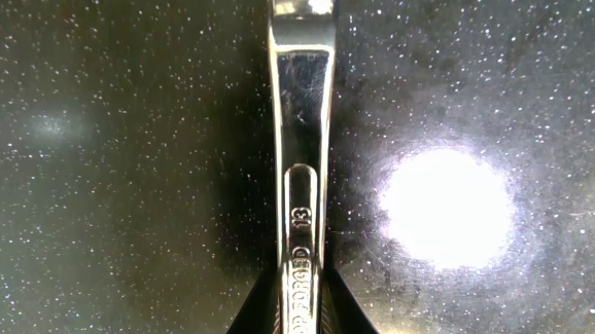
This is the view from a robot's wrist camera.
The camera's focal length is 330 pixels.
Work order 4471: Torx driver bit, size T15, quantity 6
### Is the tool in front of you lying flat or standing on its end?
It is lying flat on the surface.

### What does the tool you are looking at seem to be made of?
It seems to be made of polished metal.

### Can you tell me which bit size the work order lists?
The work order lists size T15.

### Quick one: depth of the chrome wrench @ (x=303, y=105) (inches)?
2.9

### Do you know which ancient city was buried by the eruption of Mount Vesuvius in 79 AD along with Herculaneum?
Pompeii was buried by that eruption along with Herculaneum.

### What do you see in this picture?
A shiny silver wrench with raised markings on its handle lies on a dark, speckled surface with a bright light reflection to its right, and dark gripper tips show at the bottom edge.

